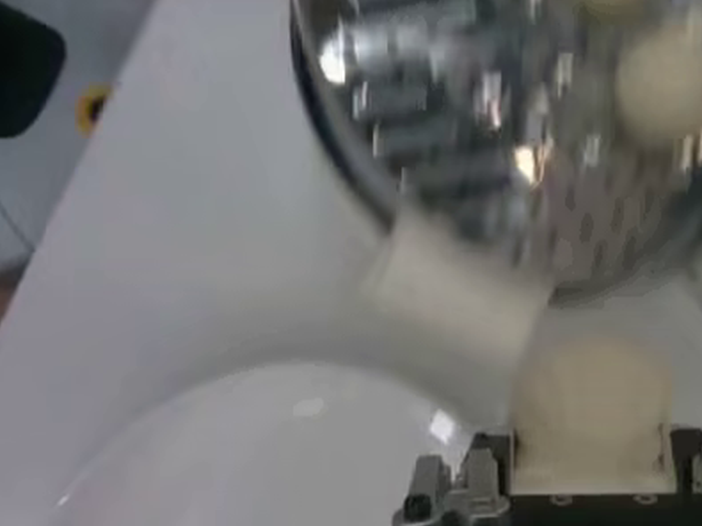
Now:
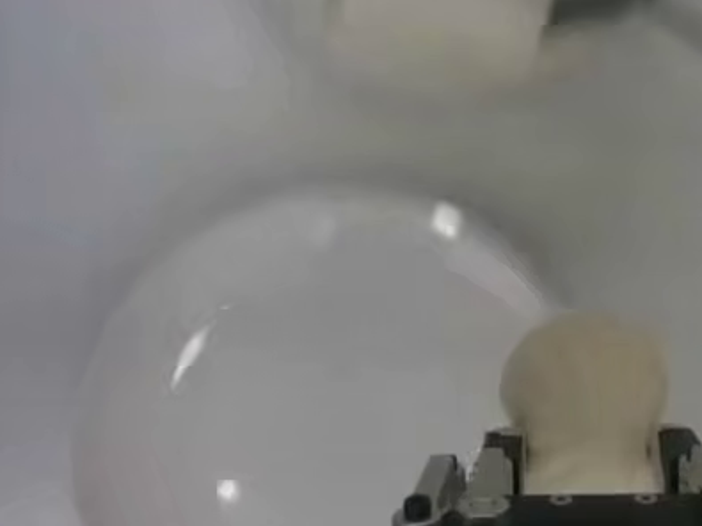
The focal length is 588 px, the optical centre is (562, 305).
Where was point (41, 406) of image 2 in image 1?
[26, 501]
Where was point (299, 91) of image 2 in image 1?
[337, 272]
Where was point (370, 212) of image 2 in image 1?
[366, 388]
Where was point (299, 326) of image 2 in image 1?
[274, 474]
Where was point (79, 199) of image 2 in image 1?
[126, 328]
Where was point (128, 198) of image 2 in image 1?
[167, 334]
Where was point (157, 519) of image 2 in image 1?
out of view
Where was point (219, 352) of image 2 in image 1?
[197, 484]
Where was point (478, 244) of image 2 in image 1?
[453, 432]
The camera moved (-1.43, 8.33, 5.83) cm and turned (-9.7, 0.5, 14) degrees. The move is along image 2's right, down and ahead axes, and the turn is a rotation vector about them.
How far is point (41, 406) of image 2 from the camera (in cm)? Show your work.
Match in image 1: (26, 501)
Lens distortion: too large to triangulate
Estimated depth ≈ 33.5 cm
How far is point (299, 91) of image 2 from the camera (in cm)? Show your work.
Match in image 1: (337, 272)
Lens distortion: small
With the camera's turn undone = (337, 272) rotated by (9.7, -0.5, -14) degrees = (314, 229)
Parallax in y = 229 − 91 = 138 px
Pixels from centre = 229 − 305 = -76 px
Depth = (focal length × move down − pixels from centre × move ahead) ÷ parallax = (588 × 8.33 − (-76) × 5.83) ÷ 138 = (4898.04 − (-443.08)) ÷ 138 = 5341.12 ÷ 138 = 38.7 cm
